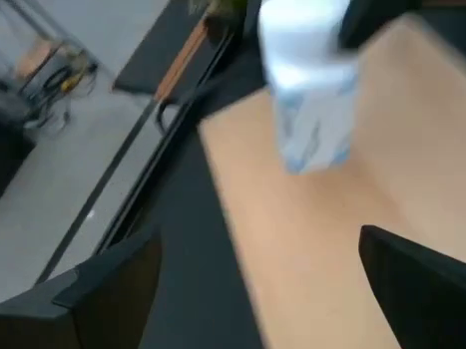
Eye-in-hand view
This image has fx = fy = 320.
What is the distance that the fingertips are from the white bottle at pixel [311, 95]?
The Euclidean distance from the gripper fingertips to the white bottle at pixel [311, 95] is 74 mm.
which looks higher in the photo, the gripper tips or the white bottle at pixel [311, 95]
The white bottle at pixel [311, 95] is higher in the photo.
